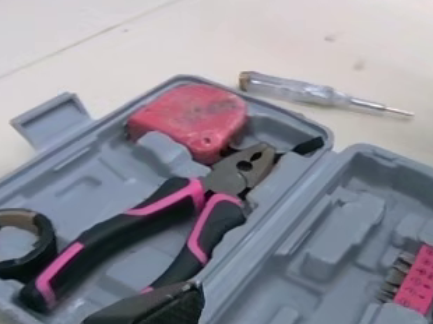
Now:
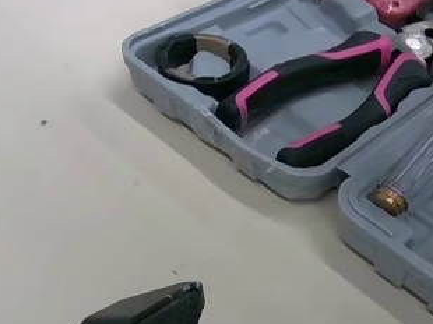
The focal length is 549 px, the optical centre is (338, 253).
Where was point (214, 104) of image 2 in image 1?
[17, 289]
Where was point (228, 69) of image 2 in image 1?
[33, 243]
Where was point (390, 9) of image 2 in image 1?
[202, 146]
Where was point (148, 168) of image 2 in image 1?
out of view
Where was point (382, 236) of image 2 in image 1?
out of view
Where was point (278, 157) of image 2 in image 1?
out of view
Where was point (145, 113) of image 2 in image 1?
out of view
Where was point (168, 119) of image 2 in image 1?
out of view
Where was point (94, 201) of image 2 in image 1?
out of view
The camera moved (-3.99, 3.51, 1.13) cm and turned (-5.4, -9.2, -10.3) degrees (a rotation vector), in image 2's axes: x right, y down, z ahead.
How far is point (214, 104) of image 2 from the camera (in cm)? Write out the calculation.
In image 1: (17, 289)
Lens distortion: small
With the camera's turn undone = (17, 289) rotated by (5.4, 9.2, 10.3) degrees = (128, 190)
Parallax in x = 128 - 214 = -86 px
Pixels from centre = 128 - 338 = -210 px
Depth = (focal length * move right - pixels from centre * move ahead) / parallax = (549 * (-3.99) - (-210) * 1.13) / (-86) = (-2190.51 - (-237.3)) / (-86) = -1953.21 / (-86) = 22.7 cm
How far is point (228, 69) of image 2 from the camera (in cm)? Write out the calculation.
In image 1: (33, 243)
Lens distortion: small
With the camera's turn undone = (33, 243) rotated by (5.4, 9.2, 10.3) degrees = (148, 150)
Parallax in y = 150 - 69 = 81 px
Pixels from centre = 150 - 253 = -103 px
Depth = (focal length * move down - pixels from centre * move ahead) / parallax = (549 * 3.51 - (-103) * 1.13) / 81 = (1926.99 - (-116.39)) / 81 = 2043.38 / 81 = 25.2 cm
